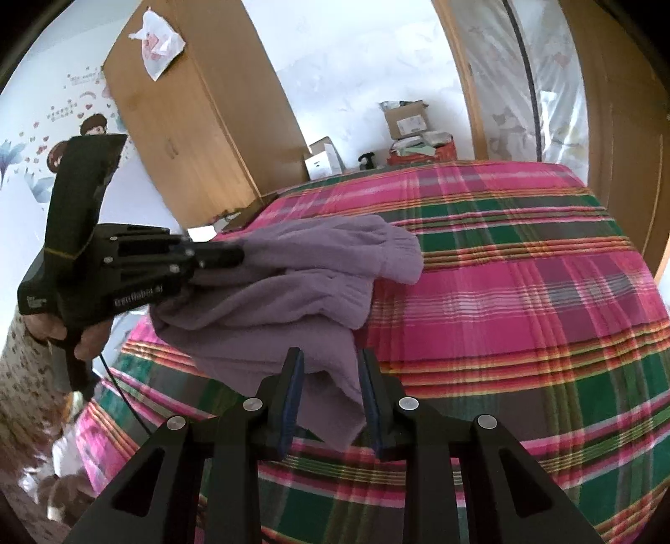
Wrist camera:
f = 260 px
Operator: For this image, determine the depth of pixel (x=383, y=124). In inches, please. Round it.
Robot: 46 inches
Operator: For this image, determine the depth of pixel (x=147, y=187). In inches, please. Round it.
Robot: 50 inches
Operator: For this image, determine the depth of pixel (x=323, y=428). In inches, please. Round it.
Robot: 5 inches
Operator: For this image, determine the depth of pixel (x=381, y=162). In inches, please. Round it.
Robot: 52 inches
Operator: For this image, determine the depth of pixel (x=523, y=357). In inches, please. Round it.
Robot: 6 inches
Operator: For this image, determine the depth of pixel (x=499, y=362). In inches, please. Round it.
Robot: 6 inches
